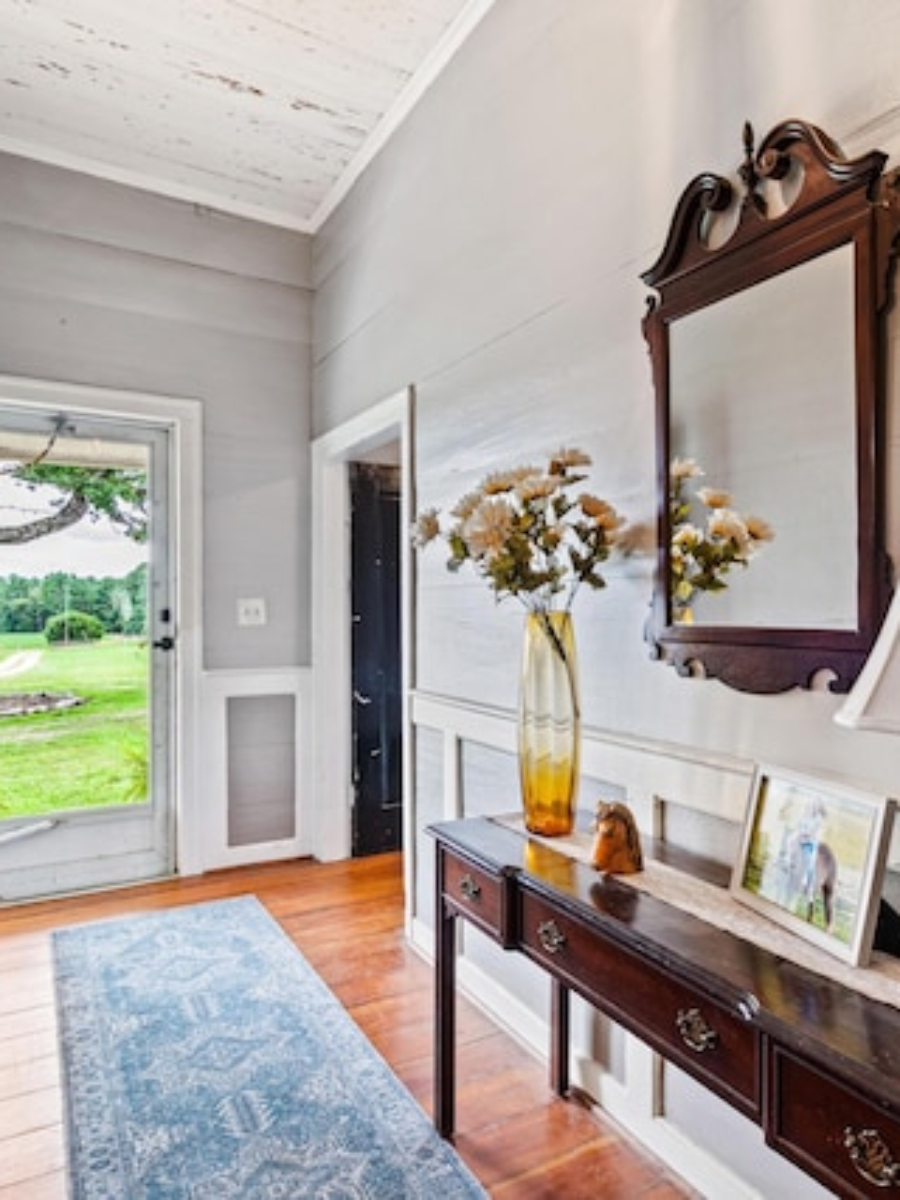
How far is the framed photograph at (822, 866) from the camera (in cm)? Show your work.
Edges: (841, 783), (808, 942)
True span ≈ 24.6 cm
Span in the image = √((841 - 808)² + (942 - 783)²) = 162 px
Focal length ≈ 820 px
Distance = focal length × true span / span in the image = 820 × 24.6 / 162 = 124.5 cm
